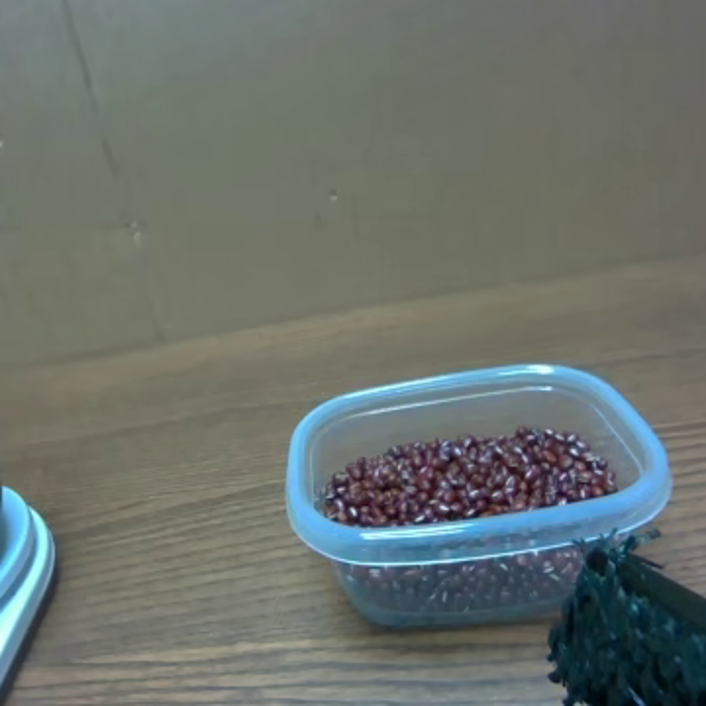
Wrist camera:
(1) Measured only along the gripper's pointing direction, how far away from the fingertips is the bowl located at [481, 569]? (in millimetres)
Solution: about 122 millimetres
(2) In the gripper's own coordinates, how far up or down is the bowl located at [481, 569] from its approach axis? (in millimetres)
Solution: down by 114 millimetres
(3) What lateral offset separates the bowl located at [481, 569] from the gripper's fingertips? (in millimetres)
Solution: right by 84 millimetres
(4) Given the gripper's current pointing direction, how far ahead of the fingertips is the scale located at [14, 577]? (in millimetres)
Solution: about 179 millimetres
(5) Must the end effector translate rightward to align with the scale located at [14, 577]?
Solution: no
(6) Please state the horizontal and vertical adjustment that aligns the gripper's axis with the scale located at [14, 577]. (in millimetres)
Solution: left by 134 millimetres, down by 175 millimetres
